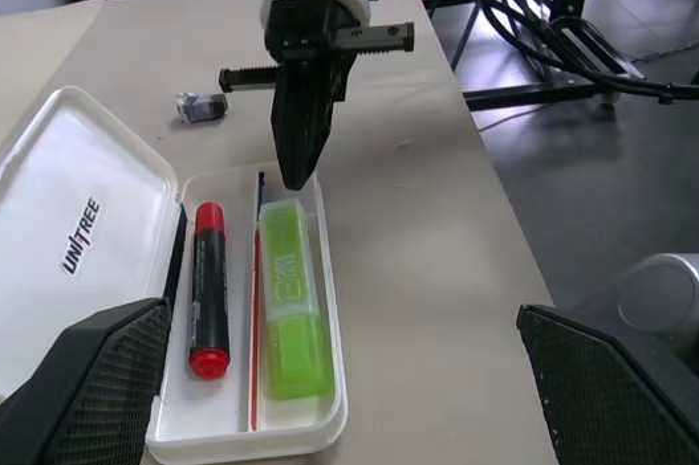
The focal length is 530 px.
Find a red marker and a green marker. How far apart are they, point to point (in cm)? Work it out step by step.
Red marker: pixel (210, 329), depth ≈ 24.7 cm
Green marker: pixel (299, 350), depth ≈ 23.2 cm
Difference across the image ≈ 4.3 cm
Depth difference = 24.7 - 23.2 = 1.5 cm
Distance = √(difference across the image² + depth difference²) = √(4.3² + 1.5²) = 4.6 cm
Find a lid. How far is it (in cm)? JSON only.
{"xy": [65, 237], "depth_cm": 23.9}
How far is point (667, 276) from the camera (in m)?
0.337
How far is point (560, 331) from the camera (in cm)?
8.7
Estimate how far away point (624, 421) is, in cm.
7.0
